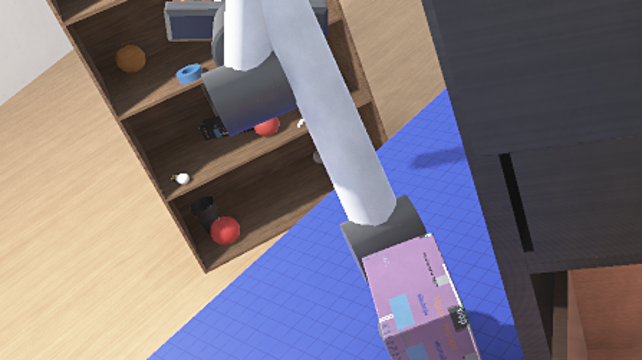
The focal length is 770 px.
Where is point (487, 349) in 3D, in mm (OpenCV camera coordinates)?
(151, 154, 688)

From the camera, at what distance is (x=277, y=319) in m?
0.826

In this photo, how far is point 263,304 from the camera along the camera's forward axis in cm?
85.4

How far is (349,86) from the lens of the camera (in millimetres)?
2142

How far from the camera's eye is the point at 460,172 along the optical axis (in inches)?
36.51

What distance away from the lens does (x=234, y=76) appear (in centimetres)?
63.4

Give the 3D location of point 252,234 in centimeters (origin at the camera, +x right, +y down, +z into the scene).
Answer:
(-18.4, 14.9, 215.4)

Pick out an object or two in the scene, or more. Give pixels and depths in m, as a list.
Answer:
- box (437, 354): 0.527 m

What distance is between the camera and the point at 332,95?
630 mm

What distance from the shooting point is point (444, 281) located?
0.538m

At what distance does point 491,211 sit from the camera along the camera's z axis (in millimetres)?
397
